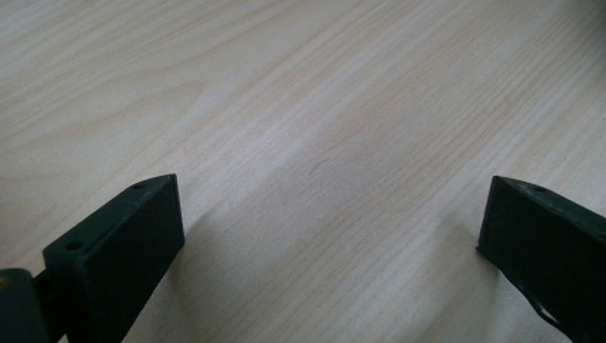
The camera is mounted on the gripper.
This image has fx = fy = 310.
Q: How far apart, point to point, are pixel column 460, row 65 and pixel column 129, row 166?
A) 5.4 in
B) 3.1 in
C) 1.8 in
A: A) 5.4 in
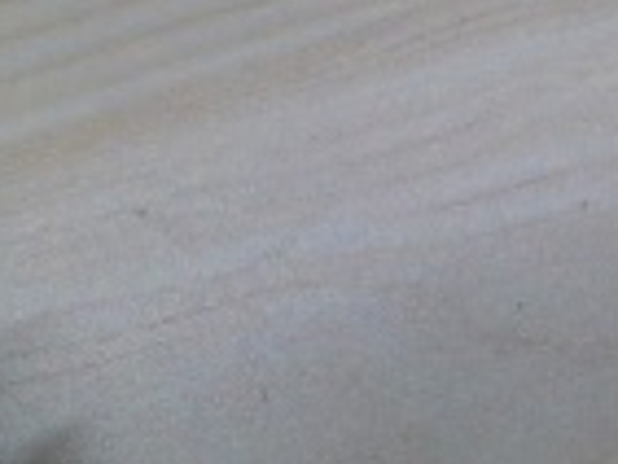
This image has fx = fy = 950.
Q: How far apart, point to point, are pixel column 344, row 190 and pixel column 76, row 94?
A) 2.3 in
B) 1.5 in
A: B) 1.5 in
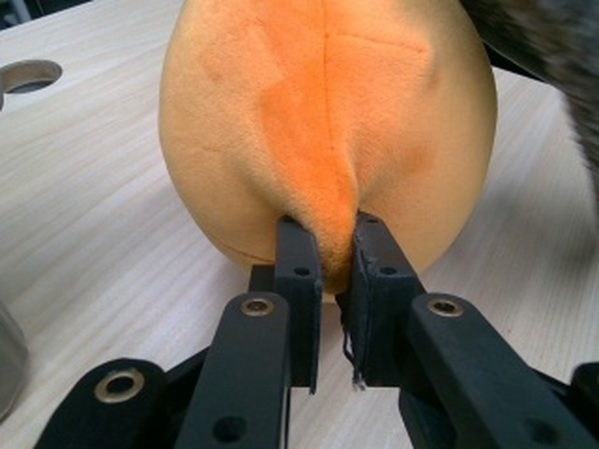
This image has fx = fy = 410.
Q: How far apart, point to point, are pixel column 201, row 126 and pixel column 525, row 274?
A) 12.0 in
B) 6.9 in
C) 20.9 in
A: B) 6.9 in
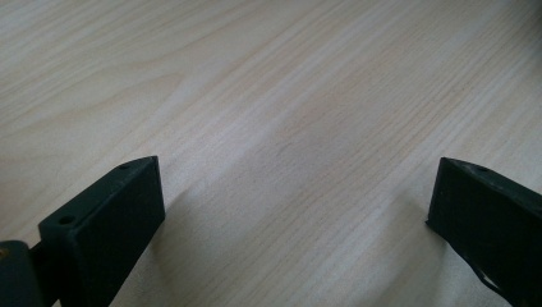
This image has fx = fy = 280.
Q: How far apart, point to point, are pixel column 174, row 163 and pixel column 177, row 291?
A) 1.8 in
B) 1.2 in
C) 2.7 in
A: A) 1.8 in
